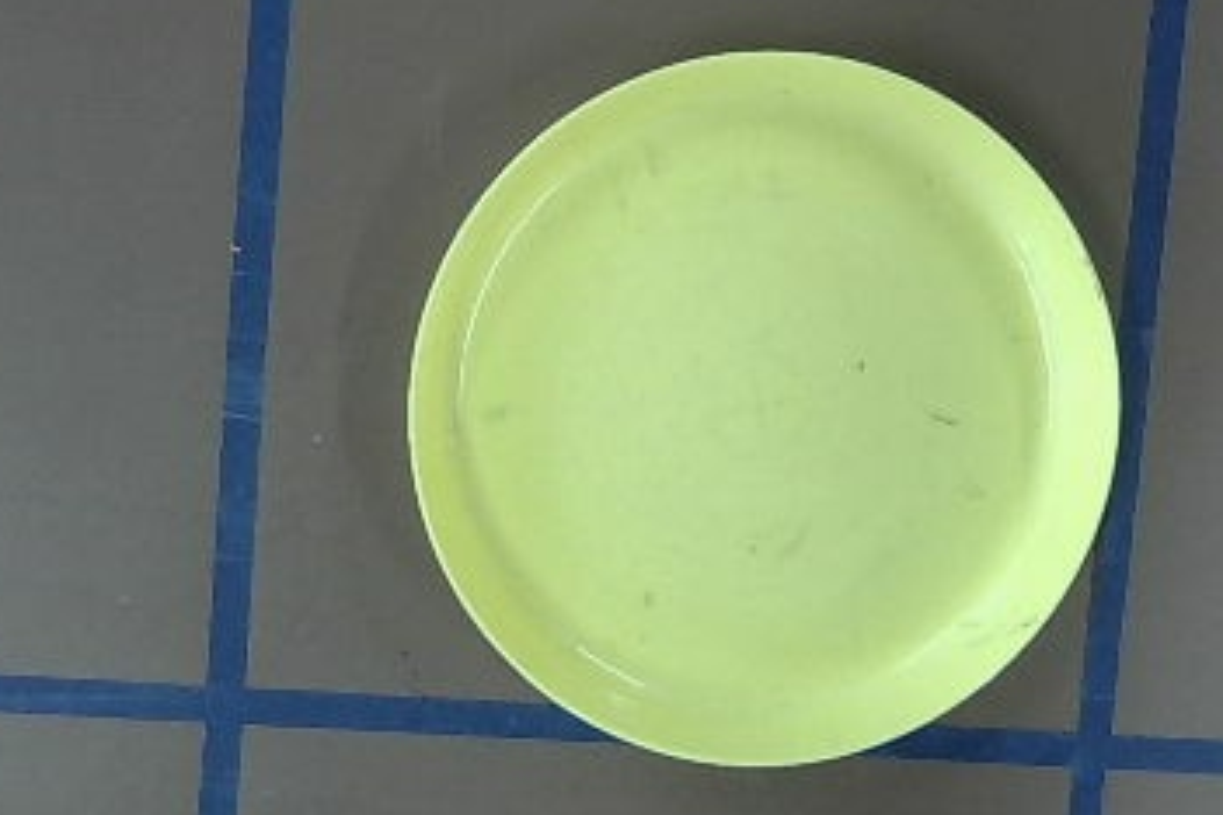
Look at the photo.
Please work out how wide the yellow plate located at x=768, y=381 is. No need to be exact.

That'd be about 0.19 m.

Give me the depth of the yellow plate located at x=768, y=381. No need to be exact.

Close to 0.43 m.

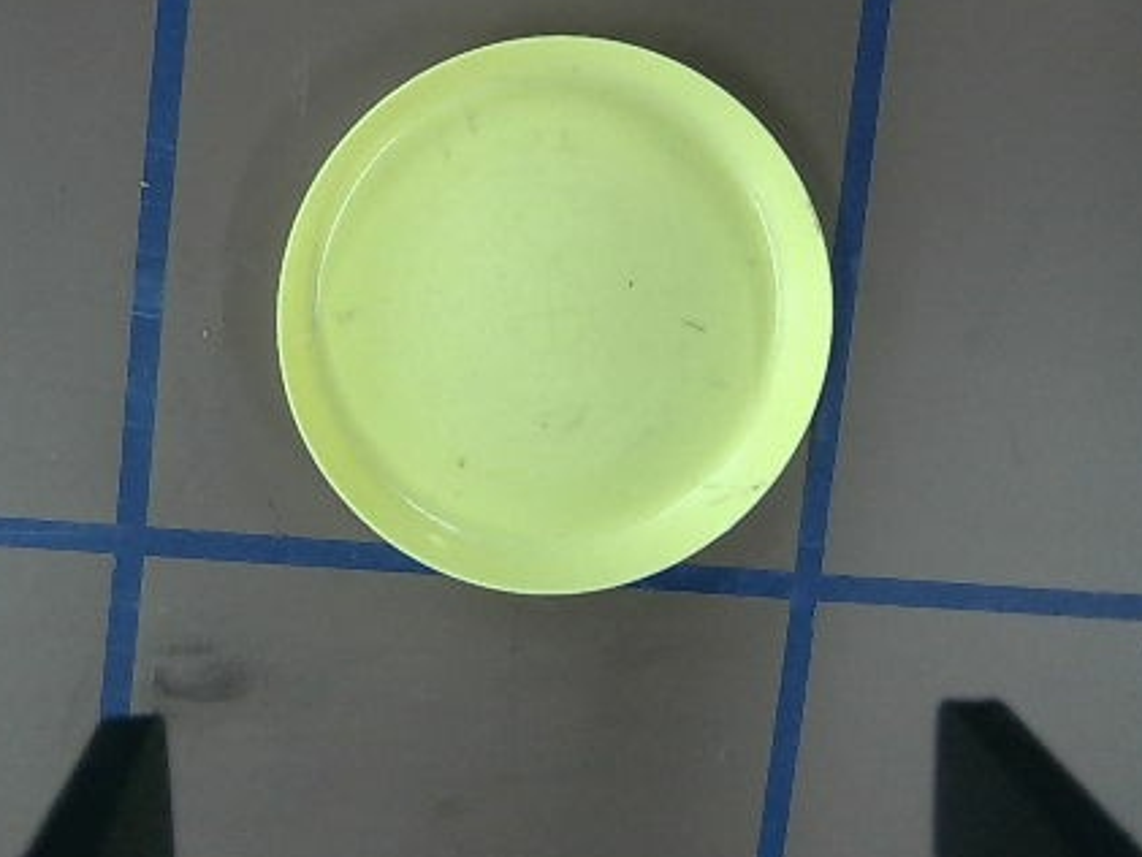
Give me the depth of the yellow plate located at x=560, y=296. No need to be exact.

Close to 0.43 m.

